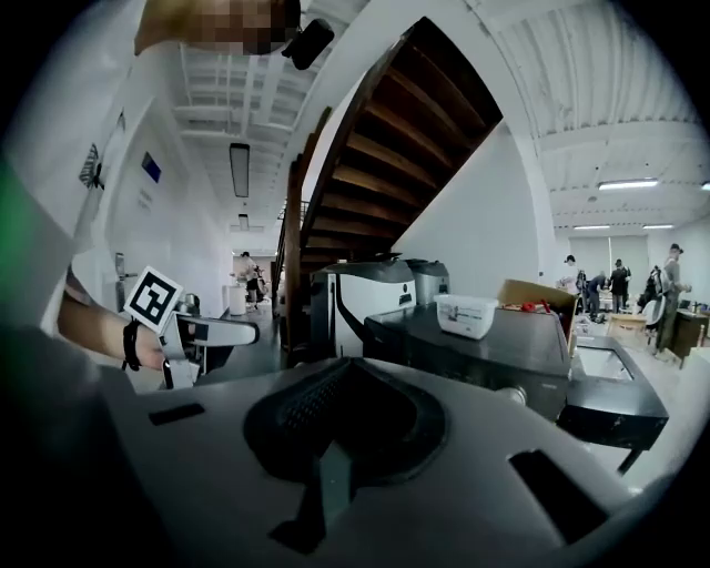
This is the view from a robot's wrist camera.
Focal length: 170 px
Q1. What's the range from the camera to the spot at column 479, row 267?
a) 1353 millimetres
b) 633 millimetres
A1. a

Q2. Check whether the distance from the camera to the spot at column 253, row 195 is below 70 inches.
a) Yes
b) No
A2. b

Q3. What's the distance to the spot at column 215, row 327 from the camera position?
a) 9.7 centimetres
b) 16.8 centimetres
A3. b

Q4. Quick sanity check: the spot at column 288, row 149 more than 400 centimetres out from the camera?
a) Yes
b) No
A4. b

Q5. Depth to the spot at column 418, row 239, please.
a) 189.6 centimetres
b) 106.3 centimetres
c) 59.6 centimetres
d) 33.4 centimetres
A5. a

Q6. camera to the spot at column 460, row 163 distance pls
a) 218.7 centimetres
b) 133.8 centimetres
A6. b

